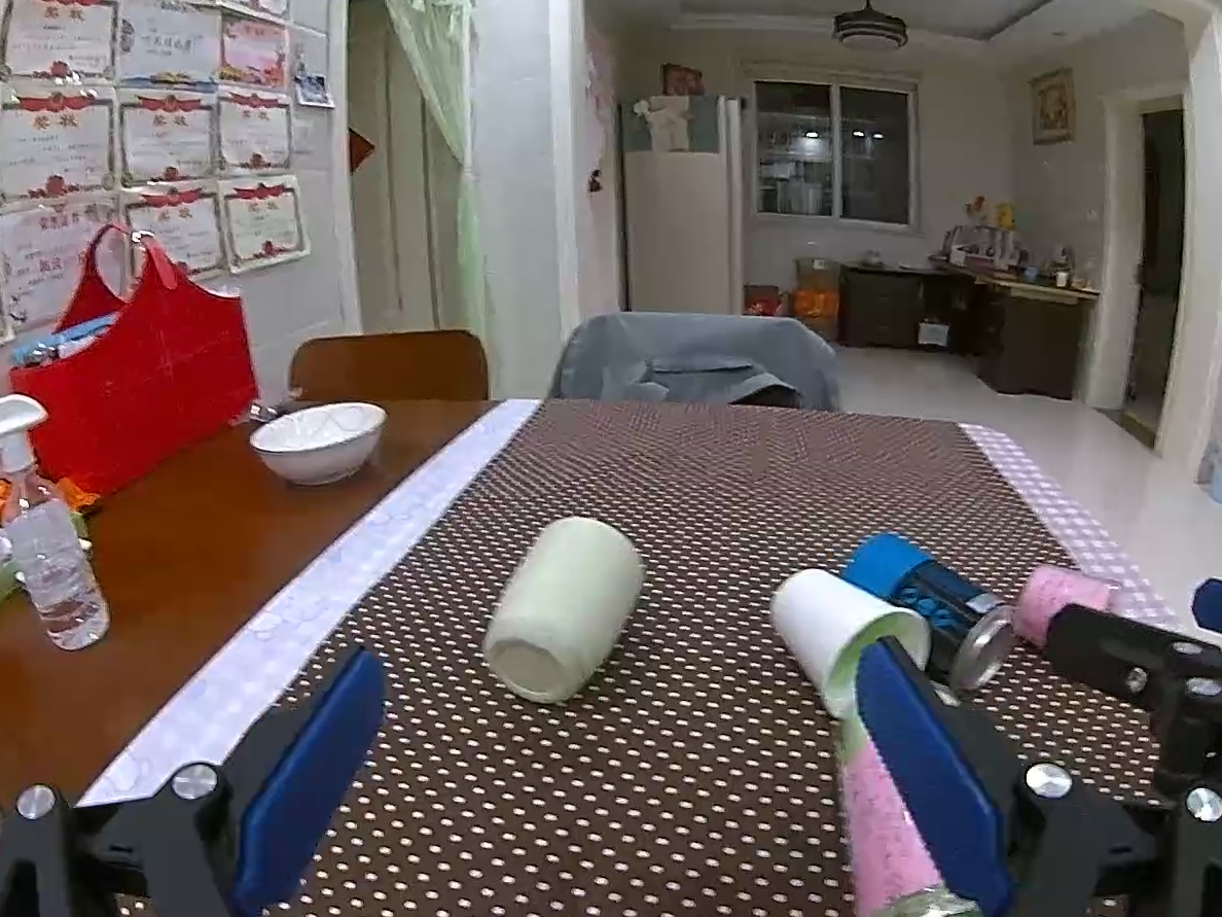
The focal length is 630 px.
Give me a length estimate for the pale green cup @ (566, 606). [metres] 0.119
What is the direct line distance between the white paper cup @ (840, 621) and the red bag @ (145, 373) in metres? 0.872
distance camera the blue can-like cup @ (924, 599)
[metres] 0.358
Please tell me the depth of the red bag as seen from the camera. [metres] 0.677
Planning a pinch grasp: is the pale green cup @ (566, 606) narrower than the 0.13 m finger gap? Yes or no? Yes.
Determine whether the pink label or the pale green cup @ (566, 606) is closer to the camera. pink label
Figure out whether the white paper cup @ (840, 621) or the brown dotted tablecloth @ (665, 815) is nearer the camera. brown dotted tablecloth
